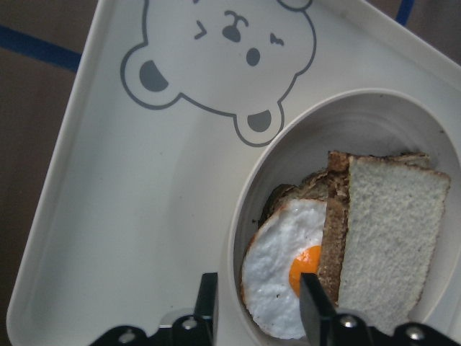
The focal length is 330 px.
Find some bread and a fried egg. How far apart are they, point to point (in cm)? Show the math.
Bread: pixel (385, 207), depth ≈ 20.8 cm
Fried egg: pixel (284, 249), depth ≈ 20.7 cm
Offset across the image ≈ 6.8 cm
Depth offset = 20.8 - 20.7 = 0.1 cm
Total distance = √(offset across the image² + depth offset²) = √(6.8² + 0.1²) = 6.8 cm
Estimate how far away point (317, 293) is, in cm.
13.6
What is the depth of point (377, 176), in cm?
20.4
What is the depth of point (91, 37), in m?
0.174
